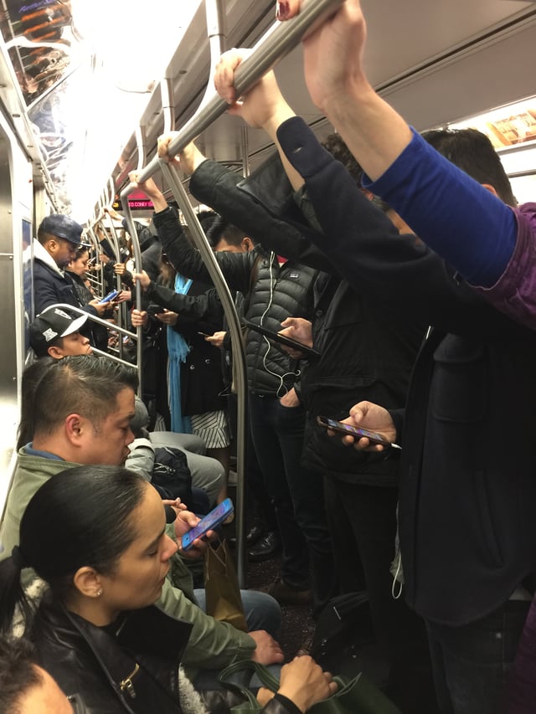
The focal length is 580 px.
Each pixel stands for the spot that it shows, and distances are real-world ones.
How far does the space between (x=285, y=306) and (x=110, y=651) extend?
1.42 meters

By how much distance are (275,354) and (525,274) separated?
1.73 m

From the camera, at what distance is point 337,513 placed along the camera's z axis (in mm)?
1855

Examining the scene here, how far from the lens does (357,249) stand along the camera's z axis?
878 mm

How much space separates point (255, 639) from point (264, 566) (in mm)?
1293

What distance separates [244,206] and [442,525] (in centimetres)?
91

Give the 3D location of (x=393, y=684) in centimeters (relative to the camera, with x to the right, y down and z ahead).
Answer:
(34, 90, 159)

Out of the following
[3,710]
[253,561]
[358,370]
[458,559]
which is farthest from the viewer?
[253,561]

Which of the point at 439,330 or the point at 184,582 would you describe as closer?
the point at 439,330

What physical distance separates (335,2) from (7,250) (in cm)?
252

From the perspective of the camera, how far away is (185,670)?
150 centimetres

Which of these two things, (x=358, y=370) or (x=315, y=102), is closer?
(x=315, y=102)

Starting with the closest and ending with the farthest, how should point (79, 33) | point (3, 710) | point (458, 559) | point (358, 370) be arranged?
point (3, 710) < point (458, 559) < point (358, 370) < point (79, 33)

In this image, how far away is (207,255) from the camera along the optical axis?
5.60ft

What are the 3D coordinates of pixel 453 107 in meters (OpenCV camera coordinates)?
(0.66, -0.89, 2.07)

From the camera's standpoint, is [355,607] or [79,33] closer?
[355,607]

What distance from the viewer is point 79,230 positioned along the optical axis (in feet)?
14.8

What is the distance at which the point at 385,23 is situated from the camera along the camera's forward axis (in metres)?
1.45

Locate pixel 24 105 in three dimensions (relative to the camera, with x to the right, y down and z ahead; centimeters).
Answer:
(-129, -134, 308)

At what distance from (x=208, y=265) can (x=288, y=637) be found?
159 centimetres

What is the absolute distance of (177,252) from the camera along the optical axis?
2.61 m

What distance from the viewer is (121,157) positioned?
392cm

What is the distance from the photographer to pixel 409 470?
3.64 feet
